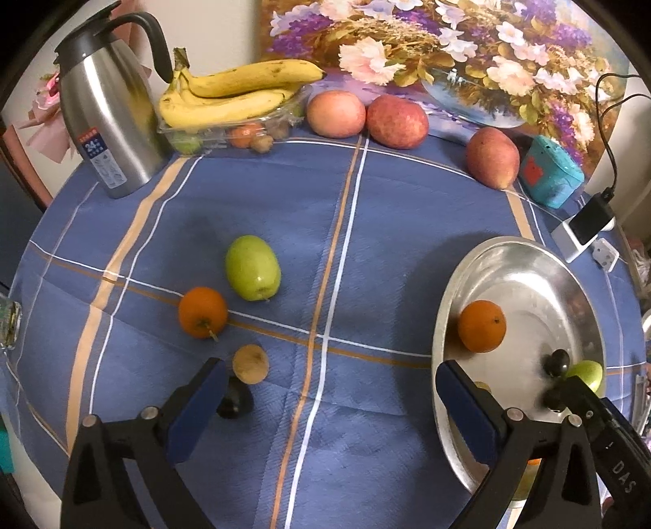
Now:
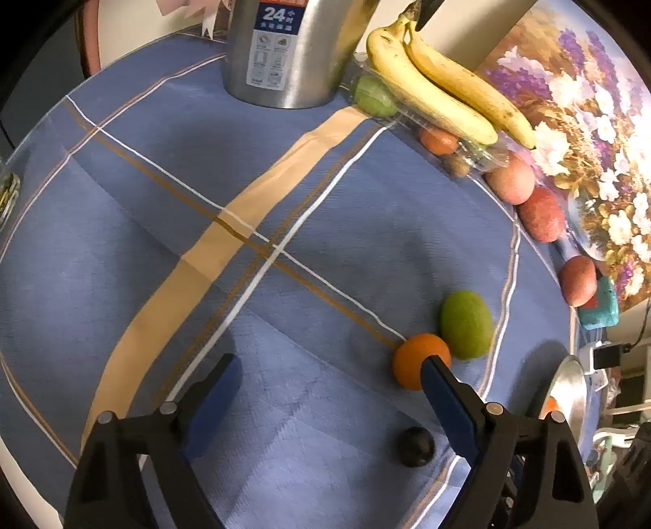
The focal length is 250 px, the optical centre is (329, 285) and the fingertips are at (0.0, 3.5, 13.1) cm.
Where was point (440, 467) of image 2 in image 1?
[285, 418]
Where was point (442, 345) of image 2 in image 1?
[211, 292]
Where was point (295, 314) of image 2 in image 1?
[135, 311]
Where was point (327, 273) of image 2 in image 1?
[149, 279]
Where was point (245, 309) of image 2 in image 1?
[115, 318]
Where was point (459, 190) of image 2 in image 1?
[268, 161]
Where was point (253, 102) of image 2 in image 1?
[126, 194]
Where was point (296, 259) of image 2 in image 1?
[136, 279]
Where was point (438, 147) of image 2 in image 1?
[242, 141]
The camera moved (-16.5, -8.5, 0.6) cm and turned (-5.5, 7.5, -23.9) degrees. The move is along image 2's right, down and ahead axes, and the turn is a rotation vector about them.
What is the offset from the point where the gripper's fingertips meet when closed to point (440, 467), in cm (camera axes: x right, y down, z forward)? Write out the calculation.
Match in image 1: (285, 418)
Lens distortion: too large to triangulate
Depth: about 13.9 cm
Right of the camera: about 8.5 cm
Down from the camera: about 13.8 cm
Offset = (right, down, depth) - fingertips = (8.5, 13.8, 13.9) - (0.0, 3.5, 13.1) = (8.5, 10.3, 0.8) cm
Between the fingers? no
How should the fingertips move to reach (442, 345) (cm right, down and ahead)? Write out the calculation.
Match in image 1: (211, 292)
Lens distortion: too large to triangulate
Depth: about 13.2 cm
Right of the camera: about 6.6 cm
Down from the camera: about 3.5 cm
Offset = (right, down, depth) - fingertips = (6.6, 3.5, 13.2) - (0.0, 3.5, 13.1) = (6.6, 0.0, 0.1) cm
Between the fingers? no
